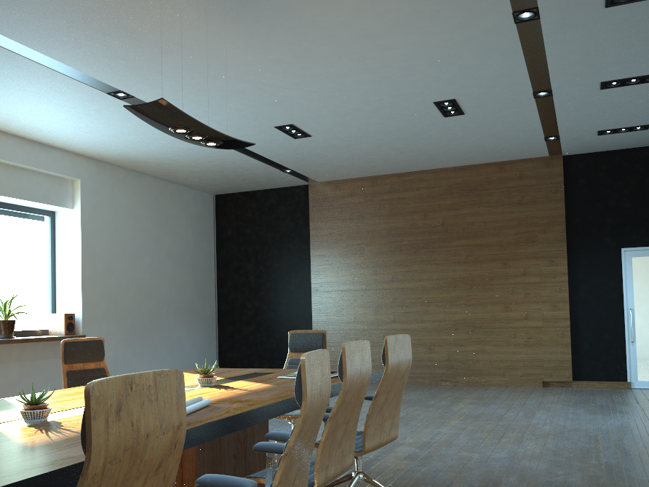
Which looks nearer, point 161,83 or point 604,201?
point 161,83

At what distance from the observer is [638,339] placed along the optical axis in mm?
9939

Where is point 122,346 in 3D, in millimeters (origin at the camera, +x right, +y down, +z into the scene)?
(-3209, 1640, 10095)

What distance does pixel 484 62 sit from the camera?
258 inches

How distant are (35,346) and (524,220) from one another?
767 cm

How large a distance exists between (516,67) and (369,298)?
18.5 feet

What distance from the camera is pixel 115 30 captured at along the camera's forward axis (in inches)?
219

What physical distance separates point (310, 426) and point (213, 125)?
20.8 feet

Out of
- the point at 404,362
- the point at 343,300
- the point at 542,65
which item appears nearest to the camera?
the point at 404,362

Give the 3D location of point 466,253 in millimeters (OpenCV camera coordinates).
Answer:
(2394, 176, 10919)

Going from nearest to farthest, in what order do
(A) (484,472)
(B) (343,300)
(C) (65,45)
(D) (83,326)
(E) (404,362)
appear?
(E) (404,362)
(A) (484,472)
(C) (65,45)
(D) (83,326)
(B) (343,300)

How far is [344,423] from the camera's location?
3372 mm

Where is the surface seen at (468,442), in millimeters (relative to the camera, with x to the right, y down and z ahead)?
(1390, 1910, 6119)

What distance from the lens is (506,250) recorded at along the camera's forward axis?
421 inches

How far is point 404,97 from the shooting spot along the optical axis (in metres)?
7.50

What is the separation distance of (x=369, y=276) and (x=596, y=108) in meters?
4.78

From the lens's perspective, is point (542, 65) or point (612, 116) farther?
point (612, 116)

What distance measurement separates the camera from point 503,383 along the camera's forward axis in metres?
10.5

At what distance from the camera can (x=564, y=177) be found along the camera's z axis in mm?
10545

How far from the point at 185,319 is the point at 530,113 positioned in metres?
6.93

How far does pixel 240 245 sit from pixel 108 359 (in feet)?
12.4

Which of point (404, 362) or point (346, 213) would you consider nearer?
point (404, 362)

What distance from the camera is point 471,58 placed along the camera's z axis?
6.44m
